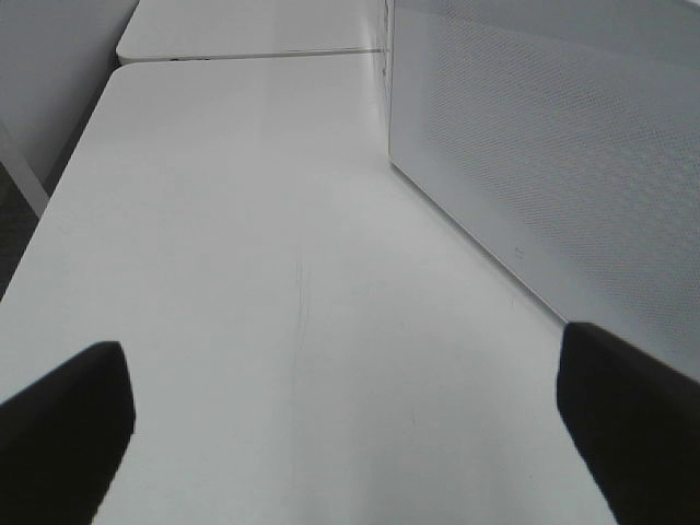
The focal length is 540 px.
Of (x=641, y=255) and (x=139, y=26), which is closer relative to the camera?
(x=641, y=255)

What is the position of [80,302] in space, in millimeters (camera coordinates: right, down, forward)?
(-225, 54, 458)

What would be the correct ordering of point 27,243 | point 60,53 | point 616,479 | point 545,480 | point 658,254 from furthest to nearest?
1. point 60,53
2. point 27,243
3. point 545,480
4. point 658,254
5. point 616,479

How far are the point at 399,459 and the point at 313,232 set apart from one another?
21.7cm

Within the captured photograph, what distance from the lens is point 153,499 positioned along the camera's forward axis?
1.146 feet

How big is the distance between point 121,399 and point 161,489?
10.99 inches

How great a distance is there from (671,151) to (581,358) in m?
0.217

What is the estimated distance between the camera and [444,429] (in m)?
0.369

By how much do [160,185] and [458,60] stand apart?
32.3cm

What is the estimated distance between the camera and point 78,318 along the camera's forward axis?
447 millimetres

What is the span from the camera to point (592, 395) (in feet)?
0.355

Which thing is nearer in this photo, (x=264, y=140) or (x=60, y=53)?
(x=264, y=140)

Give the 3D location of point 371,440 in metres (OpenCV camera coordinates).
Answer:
(0.016, 0.136, 0.367)

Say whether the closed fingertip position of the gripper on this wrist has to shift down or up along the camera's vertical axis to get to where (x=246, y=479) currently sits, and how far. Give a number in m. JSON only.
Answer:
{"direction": "down", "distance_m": 0.125}

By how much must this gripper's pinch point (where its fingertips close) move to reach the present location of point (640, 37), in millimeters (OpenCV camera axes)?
(144, -131, 148)

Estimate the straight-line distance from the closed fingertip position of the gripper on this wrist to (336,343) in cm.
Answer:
30.1

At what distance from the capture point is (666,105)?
271 millimetres

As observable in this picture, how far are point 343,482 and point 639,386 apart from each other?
29.3 centimetres

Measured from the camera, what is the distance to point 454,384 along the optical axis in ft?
1.281

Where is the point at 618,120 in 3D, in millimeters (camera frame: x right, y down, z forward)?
(149, -65, 299)

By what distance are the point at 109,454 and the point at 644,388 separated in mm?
102

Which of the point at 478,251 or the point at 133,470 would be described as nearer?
the point at 133,470

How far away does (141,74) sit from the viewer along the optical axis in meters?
0.693

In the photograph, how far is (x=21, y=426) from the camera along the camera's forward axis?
0.084 metres

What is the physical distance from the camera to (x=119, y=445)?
115 millimetres

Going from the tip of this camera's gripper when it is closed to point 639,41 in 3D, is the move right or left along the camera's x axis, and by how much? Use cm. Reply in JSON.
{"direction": "right", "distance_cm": 14.4}

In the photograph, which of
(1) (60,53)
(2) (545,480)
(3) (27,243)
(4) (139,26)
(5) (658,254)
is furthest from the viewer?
(4) (139,26)
